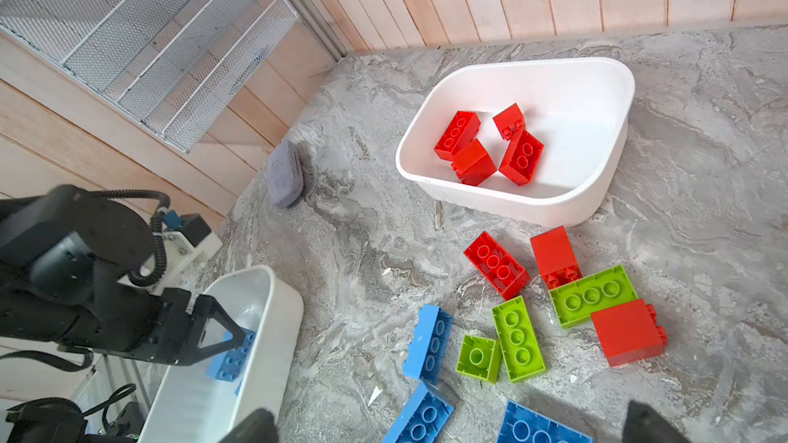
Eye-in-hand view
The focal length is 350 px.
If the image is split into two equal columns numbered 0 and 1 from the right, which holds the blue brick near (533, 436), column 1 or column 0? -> column 0
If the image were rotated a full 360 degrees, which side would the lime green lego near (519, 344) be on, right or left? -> right
